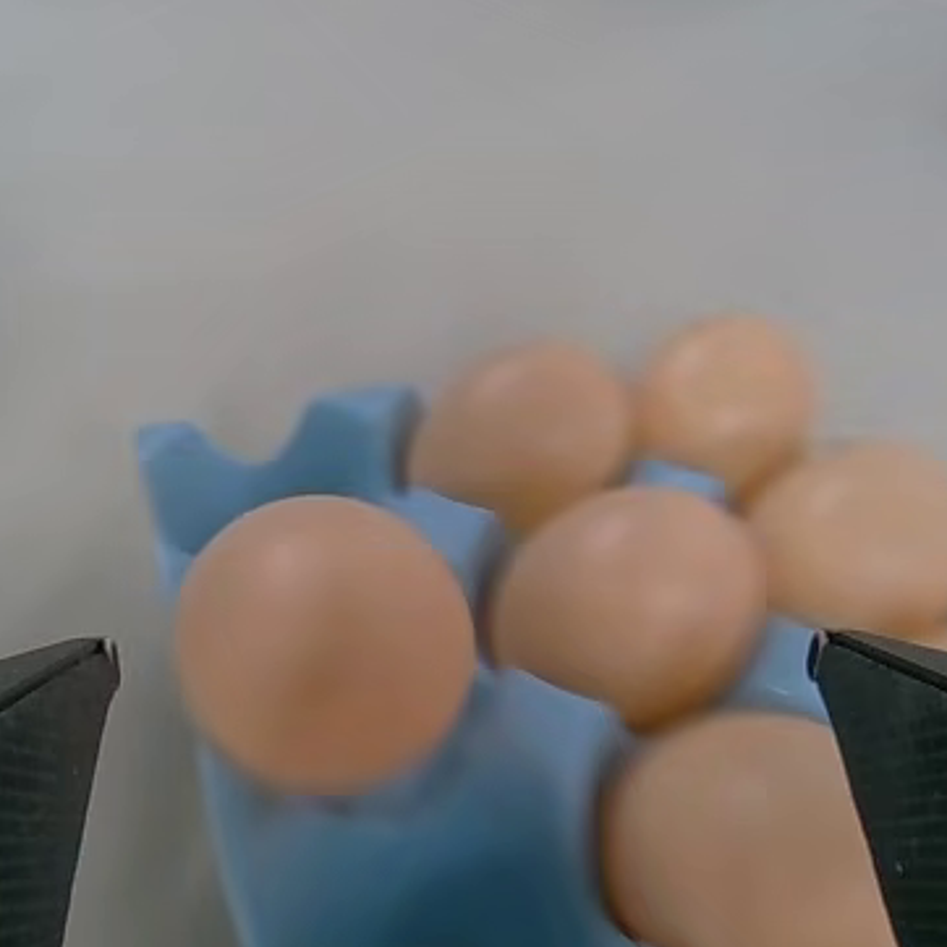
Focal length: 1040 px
Do you know how wide the egg seen at (323,623) is? In millimeters, please. A rough figure will do. Number only.
=> 47
i need the depth for the egg seen at (323,623)
In millimeters, please. A rough figure will do. Number only.
=> 146
